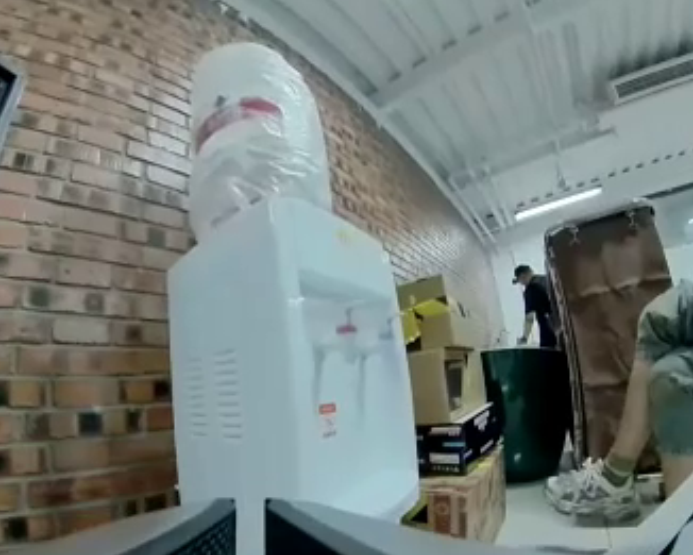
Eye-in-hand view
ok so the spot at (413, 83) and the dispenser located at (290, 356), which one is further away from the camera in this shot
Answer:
spot at (413, 83)
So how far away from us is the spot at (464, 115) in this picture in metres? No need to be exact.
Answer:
3.2
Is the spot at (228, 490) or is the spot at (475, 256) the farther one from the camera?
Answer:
spot at (475, 256)
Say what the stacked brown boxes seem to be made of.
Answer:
Cardboard
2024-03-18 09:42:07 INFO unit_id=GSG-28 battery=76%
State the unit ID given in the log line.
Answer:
The unit ID is GSG-28.
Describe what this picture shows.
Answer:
A white water dispenser with a plastic-wrapped bottle on top stands by a brick wall, with stacked boxes and two people further back in the room.
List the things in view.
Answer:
A water dispenser with a bottle, a brick wall, stacked boxes, a dark green rounded counter or container, a tall brown panel, a ceiling light and two people.
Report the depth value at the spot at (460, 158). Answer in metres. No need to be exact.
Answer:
3.8
